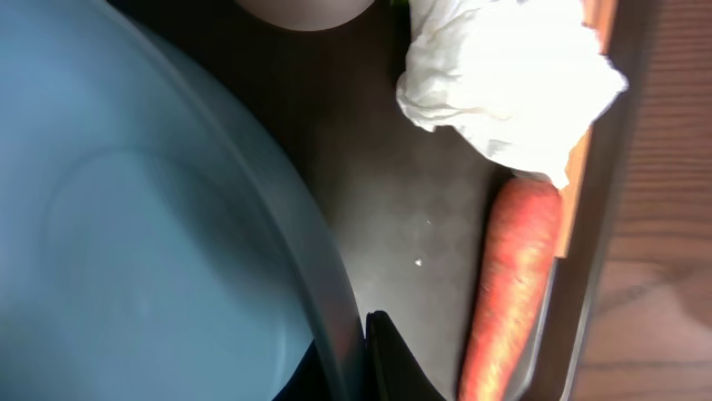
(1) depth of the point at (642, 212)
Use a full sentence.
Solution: The camera's distance to the point at (642, 212) comes out to 186 millimetres.
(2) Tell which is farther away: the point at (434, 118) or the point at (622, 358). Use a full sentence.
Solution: Between the point at (622, 358) and the point at (434, 118), the one that lies farther from the camera is the point at (622, 358).
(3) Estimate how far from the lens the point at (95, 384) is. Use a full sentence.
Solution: The picture puts the point at (95, 384) at a depth of 131 millimetres.
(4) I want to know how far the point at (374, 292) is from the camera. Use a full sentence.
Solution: The camera is separated from the point at (374, 292) by 175 millimetres.
